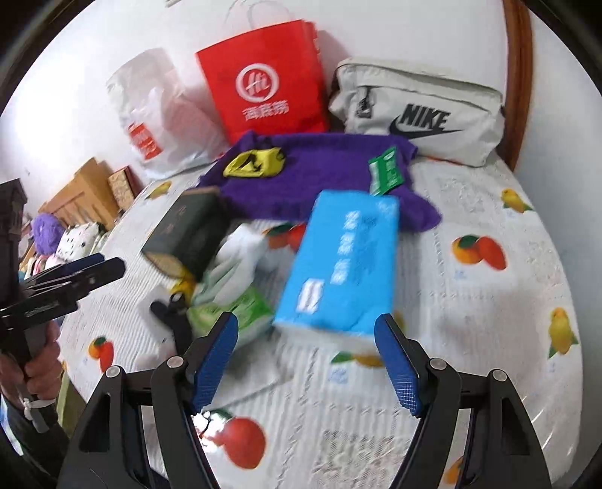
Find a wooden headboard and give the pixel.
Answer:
[519, 75]

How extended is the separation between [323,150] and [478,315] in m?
0.377

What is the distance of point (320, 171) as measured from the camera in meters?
0.373

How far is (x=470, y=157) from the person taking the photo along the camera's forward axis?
32.7 cm

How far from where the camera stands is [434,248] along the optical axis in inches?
9.64

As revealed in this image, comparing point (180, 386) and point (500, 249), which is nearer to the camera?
point (180, 386)

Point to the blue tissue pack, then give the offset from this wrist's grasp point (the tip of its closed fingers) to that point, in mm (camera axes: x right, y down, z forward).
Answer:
[339, 263], offset (26, -30, 56)

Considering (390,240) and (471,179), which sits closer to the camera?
(390,240)

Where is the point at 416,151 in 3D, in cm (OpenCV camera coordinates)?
(19.3, -18.2, 34.2)

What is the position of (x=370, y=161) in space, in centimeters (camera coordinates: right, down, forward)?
(11.3, -16.4, 37.1)

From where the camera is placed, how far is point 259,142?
434 mm

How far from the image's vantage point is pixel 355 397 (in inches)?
6.59

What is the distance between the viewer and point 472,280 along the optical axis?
209 mm

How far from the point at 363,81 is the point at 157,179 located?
55.1cm

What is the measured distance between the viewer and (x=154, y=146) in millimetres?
396

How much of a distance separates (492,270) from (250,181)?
1.288ft

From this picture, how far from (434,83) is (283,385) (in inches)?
19.78

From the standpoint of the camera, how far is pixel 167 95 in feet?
1.089

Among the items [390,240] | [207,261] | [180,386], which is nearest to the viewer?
[180,386]
